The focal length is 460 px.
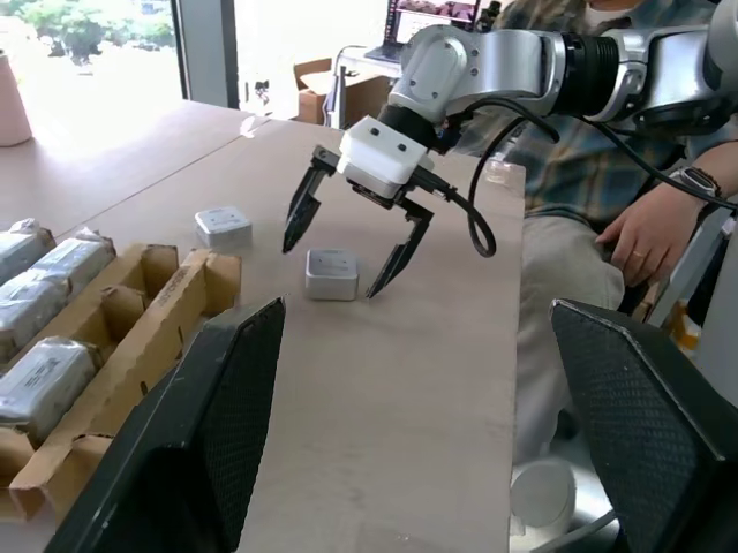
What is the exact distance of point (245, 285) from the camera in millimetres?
350

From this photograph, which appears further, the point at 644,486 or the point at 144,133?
the point at 144,133

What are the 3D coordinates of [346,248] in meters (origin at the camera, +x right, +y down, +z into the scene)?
(-0.025, -0.025, 0.409)

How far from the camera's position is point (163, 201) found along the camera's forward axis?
0.446m

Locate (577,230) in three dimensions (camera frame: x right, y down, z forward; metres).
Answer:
(0.358, -0.080, 0.810)

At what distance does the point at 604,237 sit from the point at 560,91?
1.755 feet

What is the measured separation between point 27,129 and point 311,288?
0.447 m

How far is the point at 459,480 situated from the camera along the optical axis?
0.236m

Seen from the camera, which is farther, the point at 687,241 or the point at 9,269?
the point at 687,241

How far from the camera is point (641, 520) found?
70 millimetres

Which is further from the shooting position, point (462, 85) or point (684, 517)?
point (462, 85)

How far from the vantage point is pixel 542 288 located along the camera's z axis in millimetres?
734

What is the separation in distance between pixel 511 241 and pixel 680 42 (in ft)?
0.673

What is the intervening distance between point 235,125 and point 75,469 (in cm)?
56.5

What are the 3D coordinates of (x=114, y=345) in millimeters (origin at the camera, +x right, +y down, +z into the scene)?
(-157, 42, 273)

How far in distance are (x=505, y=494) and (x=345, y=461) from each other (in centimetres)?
8.4

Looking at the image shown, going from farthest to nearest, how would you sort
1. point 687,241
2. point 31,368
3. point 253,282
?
point 687,241 → point 253,282 → point 31,368

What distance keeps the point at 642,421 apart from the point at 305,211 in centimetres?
30.5

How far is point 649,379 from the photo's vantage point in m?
0.069

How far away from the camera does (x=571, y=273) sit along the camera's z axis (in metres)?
0.741

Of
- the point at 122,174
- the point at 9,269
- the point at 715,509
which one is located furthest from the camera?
the point at 122,174

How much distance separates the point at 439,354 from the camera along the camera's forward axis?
0.311 metres

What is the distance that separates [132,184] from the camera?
1.530 ft
